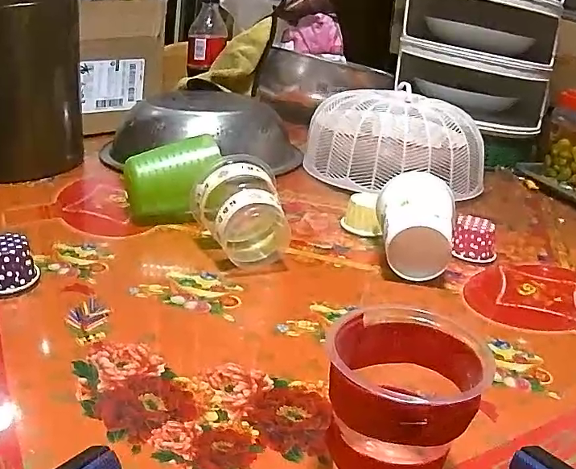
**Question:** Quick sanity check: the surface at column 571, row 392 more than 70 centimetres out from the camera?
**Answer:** no

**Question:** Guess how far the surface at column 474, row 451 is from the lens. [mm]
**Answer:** about 300 millimetres

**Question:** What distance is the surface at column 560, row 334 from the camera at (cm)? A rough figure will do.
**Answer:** about 42 centimetres

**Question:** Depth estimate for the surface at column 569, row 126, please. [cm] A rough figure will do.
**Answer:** about 74 centimetres

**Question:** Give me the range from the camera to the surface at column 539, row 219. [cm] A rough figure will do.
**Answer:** about 67 centimetres

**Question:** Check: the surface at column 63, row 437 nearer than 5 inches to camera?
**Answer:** no

